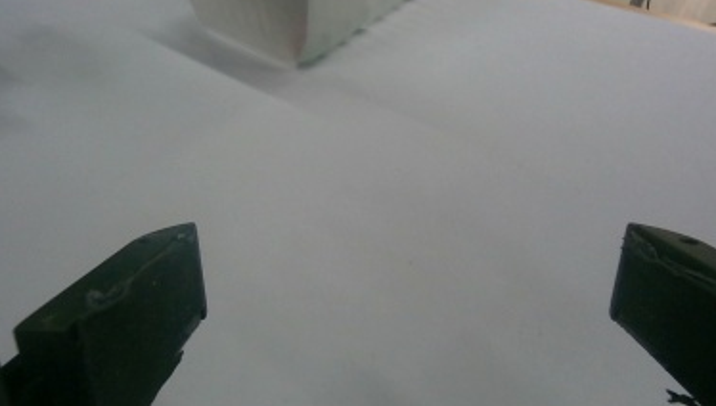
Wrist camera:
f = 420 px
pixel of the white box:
(x=291, y=16)
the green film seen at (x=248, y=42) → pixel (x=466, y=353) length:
Green film not found.
